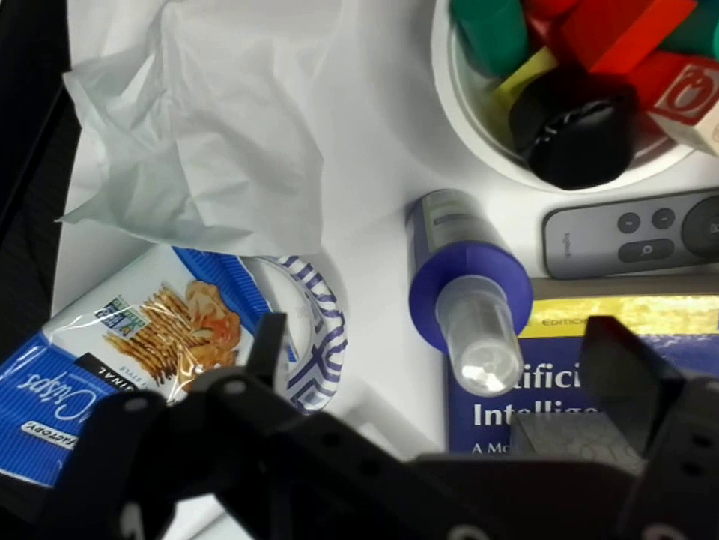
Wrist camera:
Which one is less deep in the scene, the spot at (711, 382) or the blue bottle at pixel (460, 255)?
spot at (711, 382)

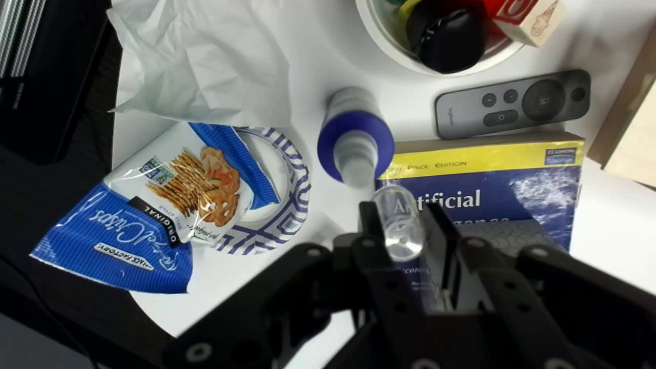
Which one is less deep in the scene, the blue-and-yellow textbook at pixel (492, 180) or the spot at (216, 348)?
spot at (216, 348)

